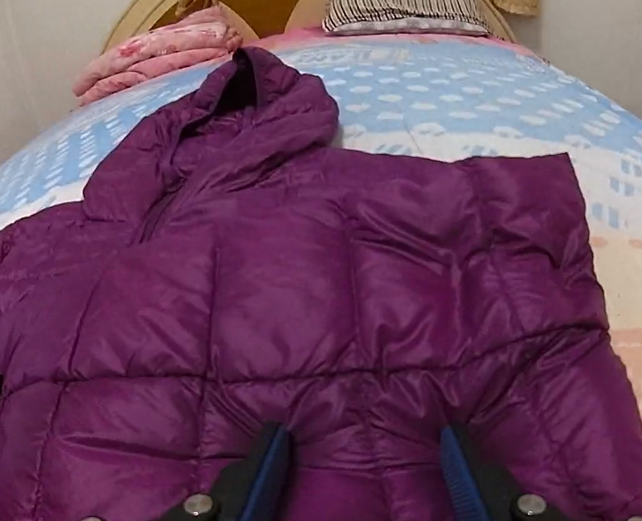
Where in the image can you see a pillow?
[402, 1]

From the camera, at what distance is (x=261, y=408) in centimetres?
11.6

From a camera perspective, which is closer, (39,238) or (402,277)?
(402,277)

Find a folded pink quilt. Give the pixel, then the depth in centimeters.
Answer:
(165, 51), 108.4 centimeters

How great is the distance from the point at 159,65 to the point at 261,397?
1.300 meters

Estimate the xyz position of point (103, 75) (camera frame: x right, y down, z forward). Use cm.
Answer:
(-76.7, -68.8, 108.1)

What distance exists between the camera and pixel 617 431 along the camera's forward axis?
0.080 metres

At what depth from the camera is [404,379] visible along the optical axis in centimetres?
11.5

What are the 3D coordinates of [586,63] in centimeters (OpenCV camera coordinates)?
(111.5, -95.9, 124.4)

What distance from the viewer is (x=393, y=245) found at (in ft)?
0.529

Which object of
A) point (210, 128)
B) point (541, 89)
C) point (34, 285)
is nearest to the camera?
point (34, 285)

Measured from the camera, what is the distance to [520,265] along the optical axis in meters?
0.134

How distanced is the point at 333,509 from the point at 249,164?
0.215 metres

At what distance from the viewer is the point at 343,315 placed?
5.58 inches

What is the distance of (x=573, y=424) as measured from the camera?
87mm

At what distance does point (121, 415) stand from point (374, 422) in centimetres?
9.2

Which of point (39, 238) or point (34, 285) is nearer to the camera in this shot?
point (34, 285)

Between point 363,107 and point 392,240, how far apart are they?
11.50 inches

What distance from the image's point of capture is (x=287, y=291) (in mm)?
157
